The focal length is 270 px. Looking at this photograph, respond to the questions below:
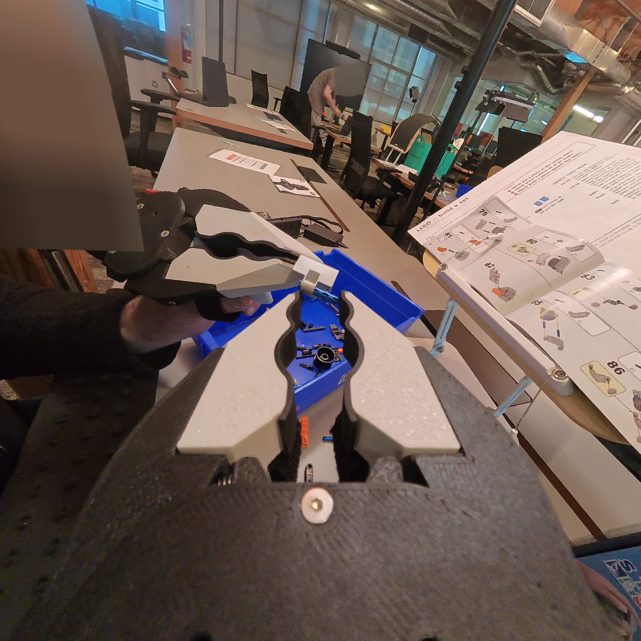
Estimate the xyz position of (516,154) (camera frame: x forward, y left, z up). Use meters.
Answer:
(1.618, -1.182, 0.997)

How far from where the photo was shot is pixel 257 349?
9.2 centimetres

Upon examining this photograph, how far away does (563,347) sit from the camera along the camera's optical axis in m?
0.273

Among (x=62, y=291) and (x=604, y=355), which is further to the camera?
(x=62, y=291)

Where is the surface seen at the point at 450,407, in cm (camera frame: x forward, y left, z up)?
(7.3, -3.5, -2.4)

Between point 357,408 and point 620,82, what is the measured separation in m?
8.531

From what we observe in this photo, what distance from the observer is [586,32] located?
14.011 feet

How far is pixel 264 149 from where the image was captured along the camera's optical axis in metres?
1.533

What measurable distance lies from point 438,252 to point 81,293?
47.9 cm

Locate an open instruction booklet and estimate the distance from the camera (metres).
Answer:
(537,249), 0.341 metres

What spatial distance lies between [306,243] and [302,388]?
0.574 metres

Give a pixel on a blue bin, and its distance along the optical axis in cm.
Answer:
(374, 294), 47.9 cm

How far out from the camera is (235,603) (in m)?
0.039

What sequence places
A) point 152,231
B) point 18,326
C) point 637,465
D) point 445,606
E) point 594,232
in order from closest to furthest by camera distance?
1. point 445,606
2. point 152,231
3. point 18,326
4. point 594,232
5. point 637,465

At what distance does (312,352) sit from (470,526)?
39.2 cm

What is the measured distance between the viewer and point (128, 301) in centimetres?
28.9

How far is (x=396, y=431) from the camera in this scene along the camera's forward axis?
6.7cm

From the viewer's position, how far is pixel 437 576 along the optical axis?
0.041 metres

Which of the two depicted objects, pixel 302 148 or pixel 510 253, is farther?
pixel 302 148
